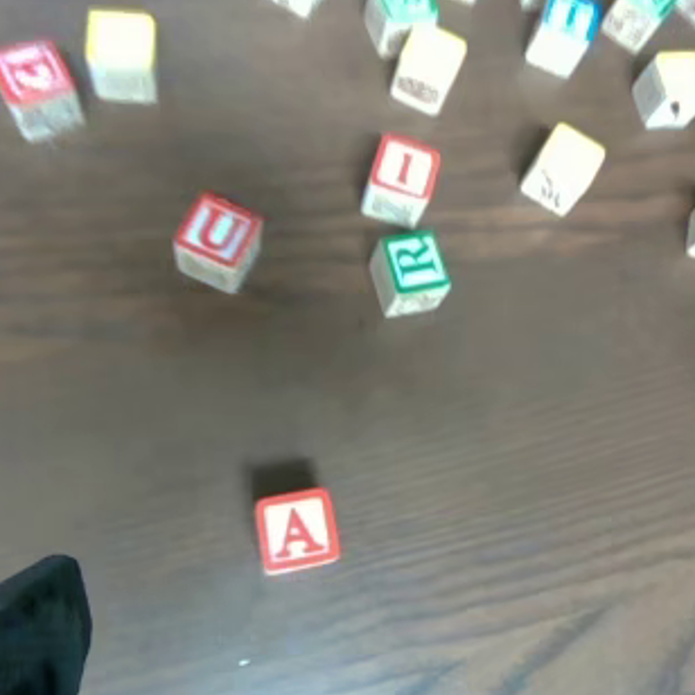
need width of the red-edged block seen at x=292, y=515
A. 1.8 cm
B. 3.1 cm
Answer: B. 3.1 cm
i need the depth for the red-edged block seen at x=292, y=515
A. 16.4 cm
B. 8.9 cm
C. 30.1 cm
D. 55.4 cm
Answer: C. 30.1 cm
